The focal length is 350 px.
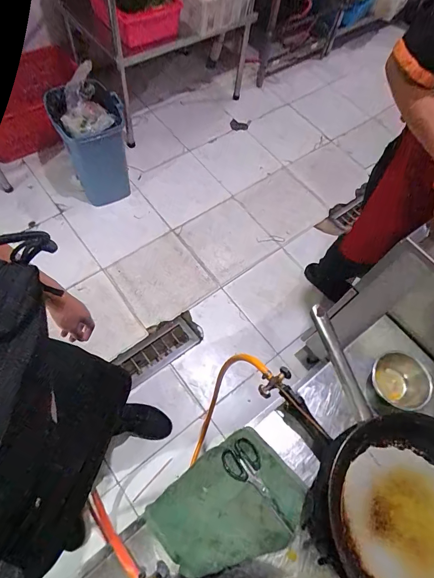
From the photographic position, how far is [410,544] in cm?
58.8

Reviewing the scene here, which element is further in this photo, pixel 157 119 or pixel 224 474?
pixel 157 119

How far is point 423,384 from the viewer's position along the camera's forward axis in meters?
0.801

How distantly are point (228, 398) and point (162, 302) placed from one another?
1.743 feet

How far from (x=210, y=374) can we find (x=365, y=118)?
1956 millimetres

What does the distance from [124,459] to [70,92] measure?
1.535 metres

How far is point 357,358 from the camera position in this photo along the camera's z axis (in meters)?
0.905

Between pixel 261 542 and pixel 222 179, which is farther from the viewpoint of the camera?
pixel 222 179

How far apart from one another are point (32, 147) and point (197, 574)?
2.040 metres

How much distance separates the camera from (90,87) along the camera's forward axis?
1.639m

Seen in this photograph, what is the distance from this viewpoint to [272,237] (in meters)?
1.882

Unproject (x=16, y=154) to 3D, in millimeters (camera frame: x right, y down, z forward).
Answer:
(-1094, -734, 1882)

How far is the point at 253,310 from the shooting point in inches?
65.06

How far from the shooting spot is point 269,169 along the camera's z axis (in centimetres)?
207.7

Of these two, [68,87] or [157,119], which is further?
[157,119]

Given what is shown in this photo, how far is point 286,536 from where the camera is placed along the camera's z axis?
689 millimetres

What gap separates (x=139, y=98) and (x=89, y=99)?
85.8 cm

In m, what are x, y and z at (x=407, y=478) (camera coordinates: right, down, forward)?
(0.343, 0.341, 0.632)

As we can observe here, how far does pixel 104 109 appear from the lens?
5.201 feet

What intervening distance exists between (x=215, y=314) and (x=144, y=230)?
58.4cm

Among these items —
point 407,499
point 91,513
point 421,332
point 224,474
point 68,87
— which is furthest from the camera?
point 68,87

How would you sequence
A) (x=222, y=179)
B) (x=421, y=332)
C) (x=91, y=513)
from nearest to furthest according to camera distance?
(x=421, y=332) < (x=91, y=513) < (x=222, y=179)

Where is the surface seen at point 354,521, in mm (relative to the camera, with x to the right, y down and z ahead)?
(234, 394, 595)
